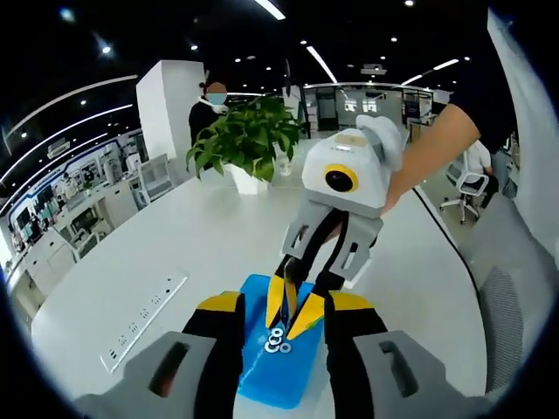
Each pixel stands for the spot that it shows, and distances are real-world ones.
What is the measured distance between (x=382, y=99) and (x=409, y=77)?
4.551 ft

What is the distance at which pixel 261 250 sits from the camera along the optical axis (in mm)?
385

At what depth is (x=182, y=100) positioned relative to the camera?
2388mm

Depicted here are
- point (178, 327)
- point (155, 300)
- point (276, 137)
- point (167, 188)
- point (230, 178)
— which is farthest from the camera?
point (167, 188)

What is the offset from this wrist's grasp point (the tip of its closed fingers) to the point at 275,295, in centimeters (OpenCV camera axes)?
(-1.0, 1.5, 3.2)

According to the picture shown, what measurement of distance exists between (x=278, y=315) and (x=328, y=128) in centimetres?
616.0

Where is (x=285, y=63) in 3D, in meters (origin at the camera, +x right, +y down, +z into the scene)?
(0.015, -1.391, 1.337)

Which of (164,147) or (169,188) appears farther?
(164,147)

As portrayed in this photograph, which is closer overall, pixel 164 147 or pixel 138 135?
pixel 164 147

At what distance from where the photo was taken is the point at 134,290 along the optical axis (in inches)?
11.24

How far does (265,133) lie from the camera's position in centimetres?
46.5

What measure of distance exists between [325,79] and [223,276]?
247.02 inches

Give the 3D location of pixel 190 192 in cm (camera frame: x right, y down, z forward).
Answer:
(-44.0, -8.6, 79.7)

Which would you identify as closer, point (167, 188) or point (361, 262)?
point (361, 262)

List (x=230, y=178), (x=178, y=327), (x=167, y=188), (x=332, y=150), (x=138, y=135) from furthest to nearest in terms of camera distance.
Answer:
(x=138, y=135) > (x=167, y=188) > (x=230, y=178) > (x=178, y=327) > (x=332, y=150)

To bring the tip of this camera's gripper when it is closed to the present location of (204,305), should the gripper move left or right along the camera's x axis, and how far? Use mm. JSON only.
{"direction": "left", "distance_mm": 45}

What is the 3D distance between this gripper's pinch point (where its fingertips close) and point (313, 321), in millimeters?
36

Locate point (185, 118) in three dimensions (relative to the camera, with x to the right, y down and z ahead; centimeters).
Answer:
(-165.2, -155.7, 251.9)

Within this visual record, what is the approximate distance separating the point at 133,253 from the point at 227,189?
0.46 meters

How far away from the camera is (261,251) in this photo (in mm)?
383

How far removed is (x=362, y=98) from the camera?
4.66m

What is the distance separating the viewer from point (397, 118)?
4.53 m

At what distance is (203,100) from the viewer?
1102mm

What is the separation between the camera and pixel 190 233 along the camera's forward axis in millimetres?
476

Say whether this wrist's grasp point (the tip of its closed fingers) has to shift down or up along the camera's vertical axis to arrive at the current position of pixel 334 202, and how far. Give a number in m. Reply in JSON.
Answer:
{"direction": "up", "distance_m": 0.066}

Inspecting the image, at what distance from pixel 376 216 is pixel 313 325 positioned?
10.8cm

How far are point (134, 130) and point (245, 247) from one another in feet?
19.24
